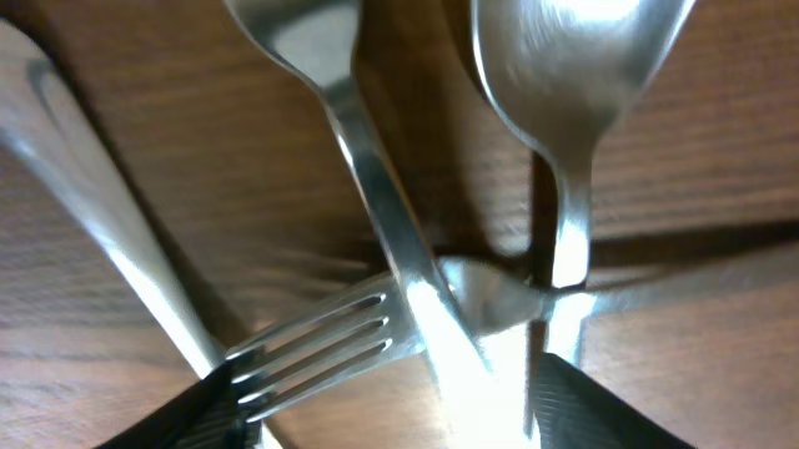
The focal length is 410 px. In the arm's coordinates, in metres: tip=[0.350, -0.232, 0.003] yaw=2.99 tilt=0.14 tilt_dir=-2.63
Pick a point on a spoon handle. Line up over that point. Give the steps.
Spoon handle: at (380, 198)
Where the gripper would land: (393, 358)
Error right in the image ~ -0.003 m
Error up in the image ~ 0.040 m
Image right, in the arm's axes = (cos(yaw), sin(yaw)) = (cos(2.99), sin(2.99)) = (-0.989, 0.151)
Image up, in the arm's axes = (-sin(yaw), cos(yaw)) = (-0.151, -0.989)
Move = error right * image right + error up * image up = -0.003 * (-0.989, 0.151) + 0.040 * (-0.151, -0.989) = (-0.003, -0.040) m
Target = tip + move = (0.350, -0.232) + (-0.003, -0.040) = (0.347, -0.272) m
Distance to move = sqrt((-0.003)**2 + (-0.040)**2) = 0.040 m
Lined up before moving (within 0.02 m)? 0.040 >= 0.02, so no
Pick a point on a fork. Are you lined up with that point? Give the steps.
Fork: at (317, 343)
Where the gripper would land: (393, 358)
Error right in the image ~ -0.018 m
Error up in the image ~ 0.004 m
Image right, in the arm's axes = (cos(yaw), sin(yaw)) = (cos(2.99), sin(2.99)) = (-0.989, 0.151)
Image up, in the arm's axes = (-sin(yaw), cos(yaw)) = (-0.151, -0.989)
Move = error right * image right + error up * image up = -0.018 * (-0.989, 0.151) + 0.004 * (-0.151, -0.989) = (0.017, -0.007) m
Target = tip + move = (0.350, -0.232) + (0.017, -0.007) = (0.367, -0.239) m
Distance to move = sqrt(0.017**2 + (-0.007)**2) = 0.018 m
Lined up (within 0.02 m)? 0.018 < 0.02, so yes
